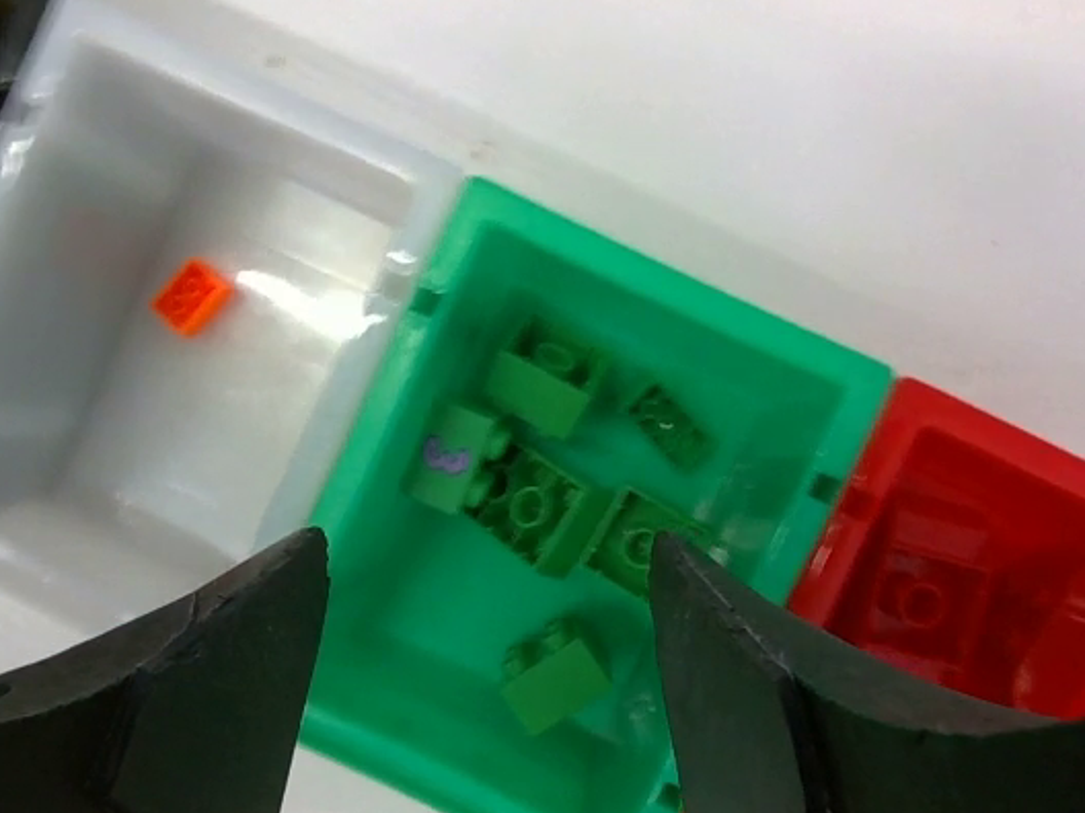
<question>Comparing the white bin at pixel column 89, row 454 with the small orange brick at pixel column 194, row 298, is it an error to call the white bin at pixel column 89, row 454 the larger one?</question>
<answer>no</answer>
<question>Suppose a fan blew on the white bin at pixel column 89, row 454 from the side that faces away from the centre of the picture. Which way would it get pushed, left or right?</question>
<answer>right</answer>
